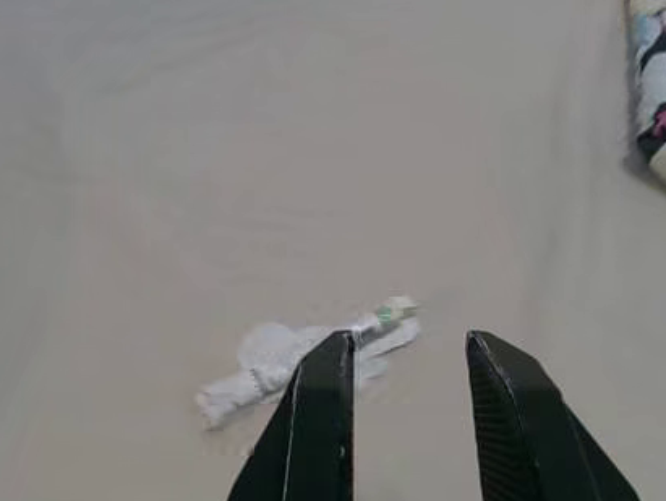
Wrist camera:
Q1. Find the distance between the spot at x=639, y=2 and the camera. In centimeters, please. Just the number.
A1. 58.9

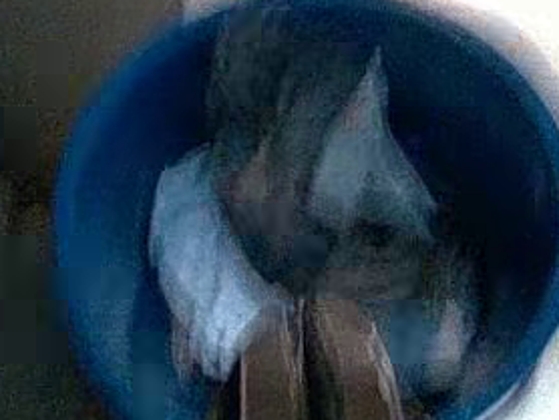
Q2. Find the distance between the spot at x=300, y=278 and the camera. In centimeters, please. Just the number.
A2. 49.6

